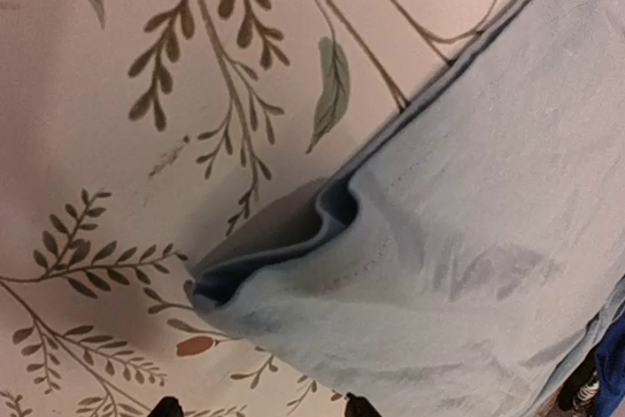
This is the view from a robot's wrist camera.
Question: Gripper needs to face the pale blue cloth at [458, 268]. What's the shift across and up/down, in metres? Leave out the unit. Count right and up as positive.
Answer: +0.081, +0.003

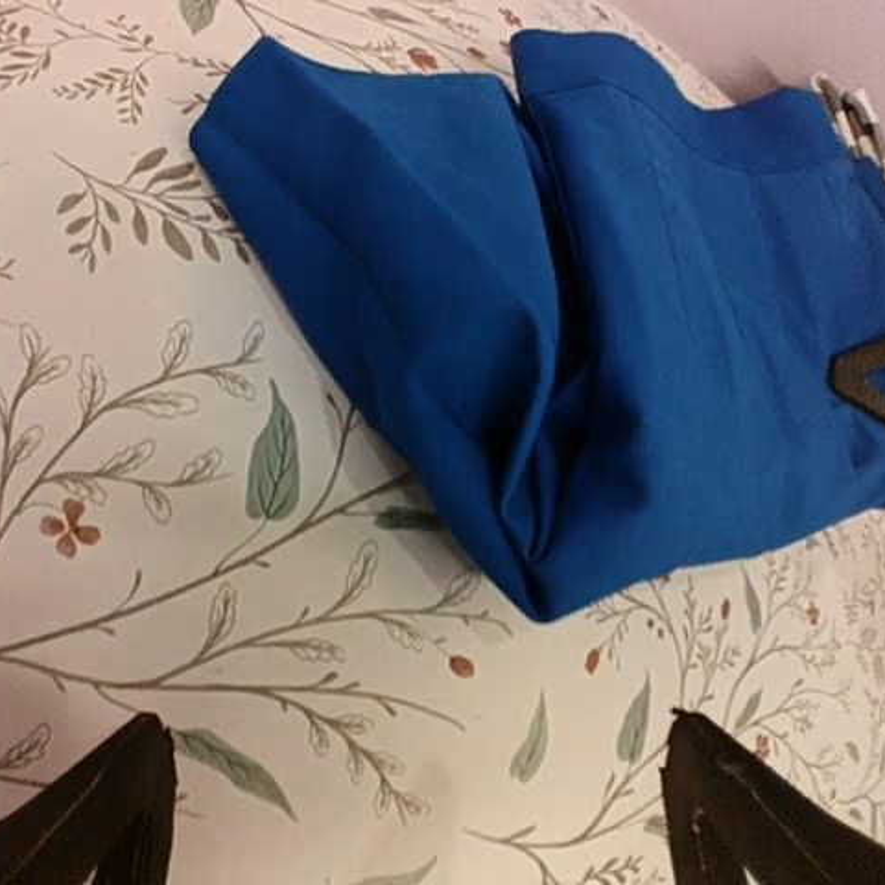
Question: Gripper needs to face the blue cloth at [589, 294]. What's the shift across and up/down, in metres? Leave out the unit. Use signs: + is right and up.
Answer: +0.044, +0.052

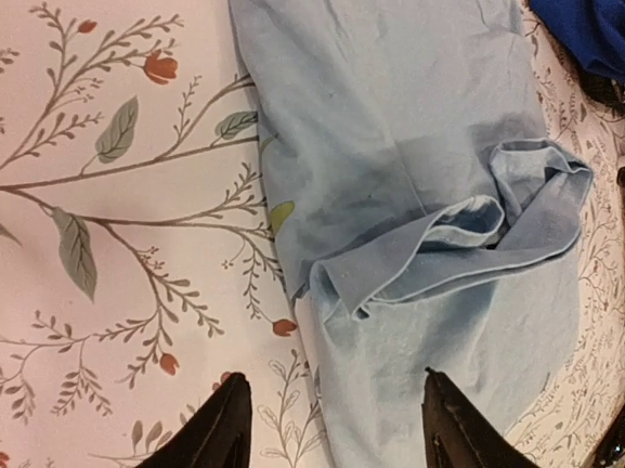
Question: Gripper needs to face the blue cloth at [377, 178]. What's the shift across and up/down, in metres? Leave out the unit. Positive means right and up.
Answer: +0.020, +0.017

